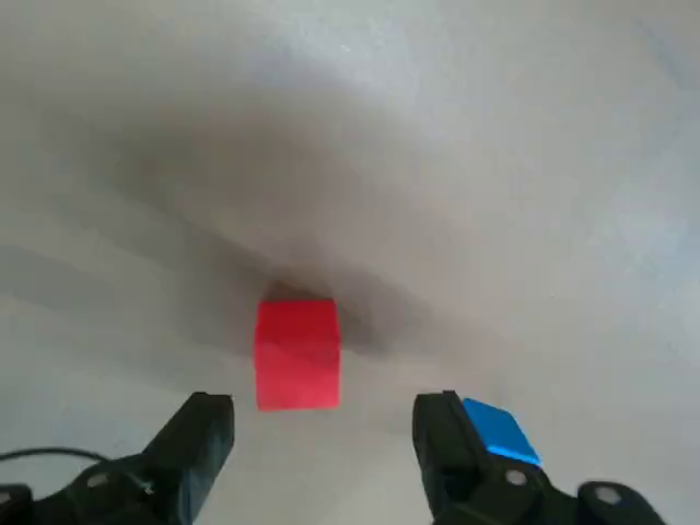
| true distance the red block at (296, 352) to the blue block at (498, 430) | 0.129 m |
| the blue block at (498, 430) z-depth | 0.228 m |
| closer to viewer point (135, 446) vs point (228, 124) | point (228, 124) |
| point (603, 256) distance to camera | 0.212 m |
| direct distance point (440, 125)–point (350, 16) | 0.053 m |
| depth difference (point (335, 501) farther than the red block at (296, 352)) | 0.095 m |
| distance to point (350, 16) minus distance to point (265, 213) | -0.027 m |
